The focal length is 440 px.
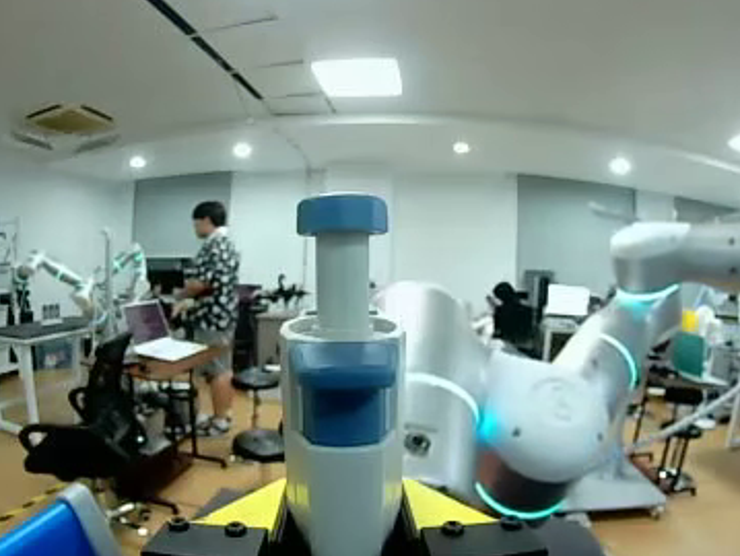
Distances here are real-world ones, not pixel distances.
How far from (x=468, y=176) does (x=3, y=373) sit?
19.795ft

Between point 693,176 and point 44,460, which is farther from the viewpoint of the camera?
point 693,176

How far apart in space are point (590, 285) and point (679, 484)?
3.504m

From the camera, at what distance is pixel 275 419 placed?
3265mm

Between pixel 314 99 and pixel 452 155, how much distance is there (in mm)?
1841

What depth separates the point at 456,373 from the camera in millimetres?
297

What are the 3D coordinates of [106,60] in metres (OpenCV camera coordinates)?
(-1.731, -1.530, 2.302)

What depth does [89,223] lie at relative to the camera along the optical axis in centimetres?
502.2

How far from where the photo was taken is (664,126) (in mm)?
3110

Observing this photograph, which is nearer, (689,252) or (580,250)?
(689,252)

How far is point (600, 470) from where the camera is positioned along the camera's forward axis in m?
2.141

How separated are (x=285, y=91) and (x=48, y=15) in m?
2.005

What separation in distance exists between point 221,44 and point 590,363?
2802 millimetres

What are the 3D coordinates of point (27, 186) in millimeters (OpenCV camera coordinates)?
(-3897, -1182, 3845)

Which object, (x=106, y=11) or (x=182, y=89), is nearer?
(x=106, y=11)

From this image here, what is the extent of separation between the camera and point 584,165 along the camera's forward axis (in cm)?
448.1

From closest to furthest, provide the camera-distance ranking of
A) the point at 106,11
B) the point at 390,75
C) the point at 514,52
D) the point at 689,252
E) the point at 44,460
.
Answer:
1. the point at 689,252
2. the point at 44,460
3. the point at 106,11
4. the point at 514,52
5. the point at 390,75

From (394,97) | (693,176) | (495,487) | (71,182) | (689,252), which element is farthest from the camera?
(71,182)

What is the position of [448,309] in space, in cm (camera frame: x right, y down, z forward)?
(6.3, 2.5, 34.6)

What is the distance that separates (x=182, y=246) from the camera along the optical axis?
226.05 inches

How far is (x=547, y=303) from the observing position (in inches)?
195.30

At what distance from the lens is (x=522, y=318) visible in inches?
172.44

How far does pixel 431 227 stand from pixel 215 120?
2.843 meters
